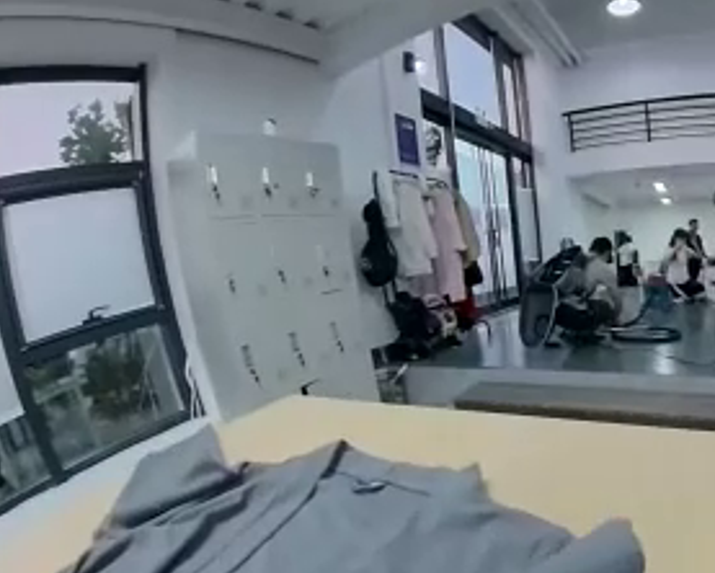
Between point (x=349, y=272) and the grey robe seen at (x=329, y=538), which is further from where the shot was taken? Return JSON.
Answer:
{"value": "point (x=349, y=272)"}
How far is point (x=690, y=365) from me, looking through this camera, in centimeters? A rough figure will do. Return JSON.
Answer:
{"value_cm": 168}
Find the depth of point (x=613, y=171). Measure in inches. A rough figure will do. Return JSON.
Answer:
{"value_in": 239}
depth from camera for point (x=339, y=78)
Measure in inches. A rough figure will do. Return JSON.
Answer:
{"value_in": 131}
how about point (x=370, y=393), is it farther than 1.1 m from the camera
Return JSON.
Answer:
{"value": true}
